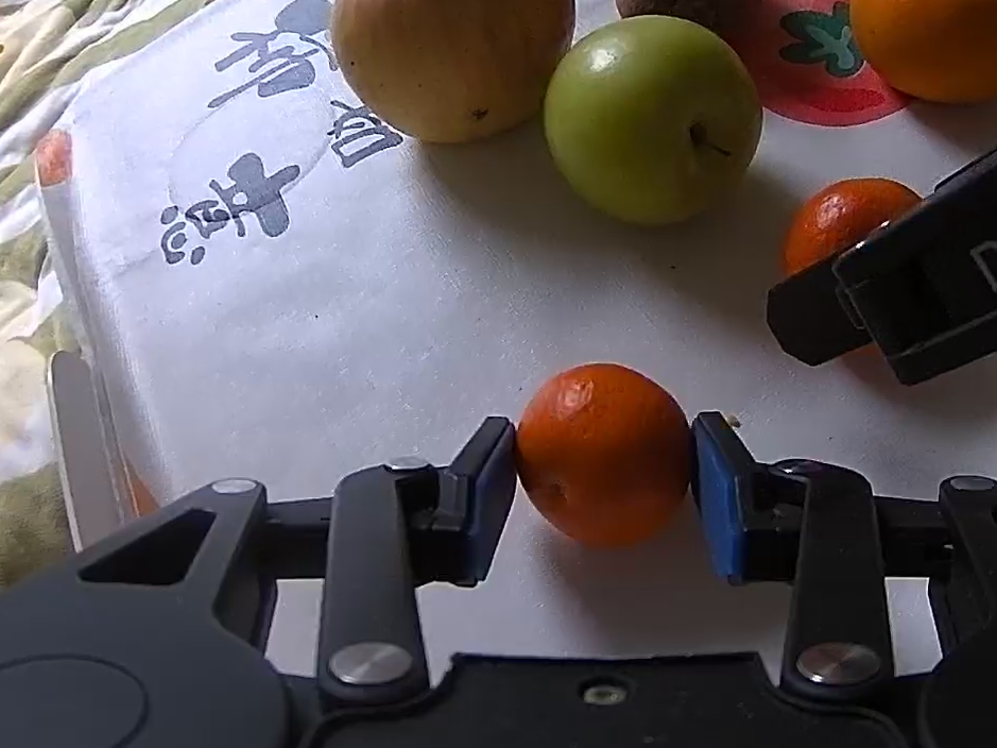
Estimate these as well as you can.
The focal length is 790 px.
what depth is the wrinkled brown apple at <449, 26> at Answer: 20.3 cm
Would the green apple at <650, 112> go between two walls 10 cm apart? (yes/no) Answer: yes
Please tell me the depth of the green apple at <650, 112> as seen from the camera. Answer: 18.7 cm
